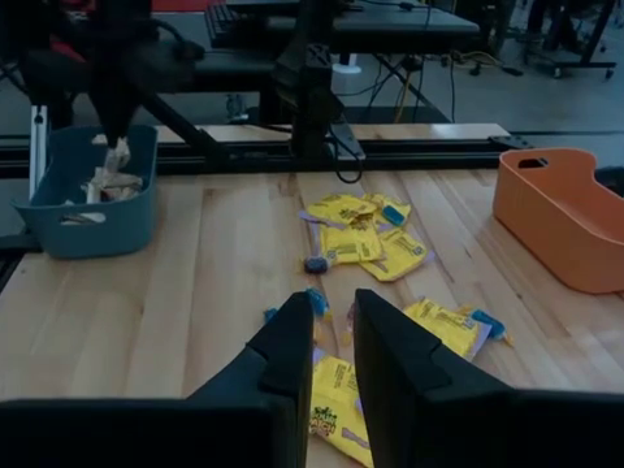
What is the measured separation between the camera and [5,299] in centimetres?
40.2

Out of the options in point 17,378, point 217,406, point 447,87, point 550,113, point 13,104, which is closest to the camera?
point 217,406

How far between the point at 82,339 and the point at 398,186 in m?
0.46

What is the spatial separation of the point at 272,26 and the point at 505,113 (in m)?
2.90

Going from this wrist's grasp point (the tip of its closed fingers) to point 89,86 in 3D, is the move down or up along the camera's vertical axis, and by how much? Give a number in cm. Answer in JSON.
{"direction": "up", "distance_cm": 16.8}

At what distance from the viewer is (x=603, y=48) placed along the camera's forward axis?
4809 millimetres

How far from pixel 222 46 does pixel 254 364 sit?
1.03m

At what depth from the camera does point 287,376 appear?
6.4 centimetres

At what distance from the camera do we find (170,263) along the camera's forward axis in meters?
0.47

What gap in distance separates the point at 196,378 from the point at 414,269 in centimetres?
26.6

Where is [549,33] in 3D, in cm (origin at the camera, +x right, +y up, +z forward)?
(232.6, 197.9, 431.9)

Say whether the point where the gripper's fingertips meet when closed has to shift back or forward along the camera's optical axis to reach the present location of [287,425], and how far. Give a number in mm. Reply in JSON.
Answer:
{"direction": "back", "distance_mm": 57}

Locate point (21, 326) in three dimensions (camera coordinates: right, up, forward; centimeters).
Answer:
(-27.5, -8.8, 37.8)

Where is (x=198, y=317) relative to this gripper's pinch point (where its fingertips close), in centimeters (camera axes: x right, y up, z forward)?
(-11.4, -6.2, 29.5)

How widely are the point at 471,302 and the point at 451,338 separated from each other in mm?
76

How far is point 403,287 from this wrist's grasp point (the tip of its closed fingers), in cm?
36.8

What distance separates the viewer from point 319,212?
21.67 inches

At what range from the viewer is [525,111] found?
3.42 m

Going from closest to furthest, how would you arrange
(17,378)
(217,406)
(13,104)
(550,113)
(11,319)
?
(217,406) < (17,378) < (11,319) < (13,104) < (550,113)

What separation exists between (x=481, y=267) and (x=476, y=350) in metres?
0.14

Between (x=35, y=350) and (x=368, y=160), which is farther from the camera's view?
(x=368, y=160)

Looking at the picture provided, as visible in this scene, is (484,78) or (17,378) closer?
(17,378)

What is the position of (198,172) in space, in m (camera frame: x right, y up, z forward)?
(-0.173, 0.093, 0.630)

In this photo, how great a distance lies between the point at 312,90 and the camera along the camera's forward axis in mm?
577

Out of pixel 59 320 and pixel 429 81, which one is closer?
pixel 59 320

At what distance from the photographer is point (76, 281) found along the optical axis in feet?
1.42

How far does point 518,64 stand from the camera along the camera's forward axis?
172.78 inches
